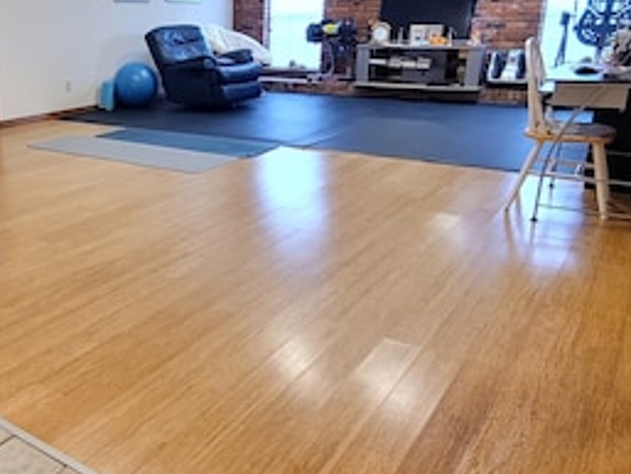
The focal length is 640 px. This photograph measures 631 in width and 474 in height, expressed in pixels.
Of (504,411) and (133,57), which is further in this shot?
(133,57)

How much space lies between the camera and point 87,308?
2.39m

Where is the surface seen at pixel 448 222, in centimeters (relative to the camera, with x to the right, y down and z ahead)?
(63, -9, 367)

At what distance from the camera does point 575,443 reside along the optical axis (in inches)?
77.1

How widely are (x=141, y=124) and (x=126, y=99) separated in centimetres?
107

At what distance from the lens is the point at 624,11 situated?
262 inches

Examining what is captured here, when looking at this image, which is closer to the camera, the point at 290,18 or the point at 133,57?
the point at 133,57

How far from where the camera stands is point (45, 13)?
241 inches

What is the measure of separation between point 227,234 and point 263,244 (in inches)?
8.8

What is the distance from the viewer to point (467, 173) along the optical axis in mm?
4763

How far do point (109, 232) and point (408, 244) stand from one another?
148 cm

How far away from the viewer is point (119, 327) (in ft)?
7.47

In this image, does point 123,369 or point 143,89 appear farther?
point 143,89

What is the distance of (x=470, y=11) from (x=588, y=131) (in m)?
4.75

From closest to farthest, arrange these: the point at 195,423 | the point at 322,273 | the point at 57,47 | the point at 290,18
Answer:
1. the point at 195,423
2. the point at 322,273
3. the point at 57,47
4. the point at 290,18

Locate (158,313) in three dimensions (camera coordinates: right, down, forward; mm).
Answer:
(-612, 293, 2414)

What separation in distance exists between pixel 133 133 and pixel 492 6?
451 cm

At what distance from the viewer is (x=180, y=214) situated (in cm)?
355

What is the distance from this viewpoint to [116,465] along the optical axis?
162 cm

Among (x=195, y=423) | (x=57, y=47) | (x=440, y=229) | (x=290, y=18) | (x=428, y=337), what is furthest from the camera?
(x=290, y=18)

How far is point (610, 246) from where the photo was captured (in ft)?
11.4

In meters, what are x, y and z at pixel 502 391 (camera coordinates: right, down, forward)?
(0.51, 0.45, 2.15)

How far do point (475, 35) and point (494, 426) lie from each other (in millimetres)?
6825
